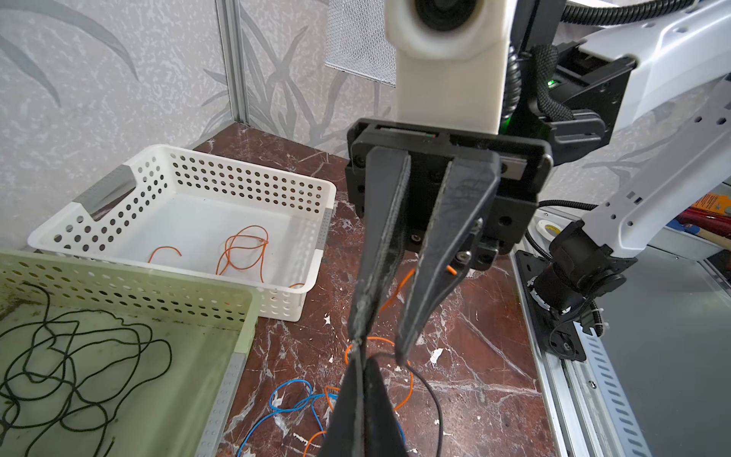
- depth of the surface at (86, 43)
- Approximately 37 cm.
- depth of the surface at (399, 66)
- Approximately 12 cm.
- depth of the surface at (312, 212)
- Approximately 47 cm.
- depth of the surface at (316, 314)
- Approximately 36 cm.
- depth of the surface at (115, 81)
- Approximately 42 cm.
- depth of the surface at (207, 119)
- Approximately 63 cm.
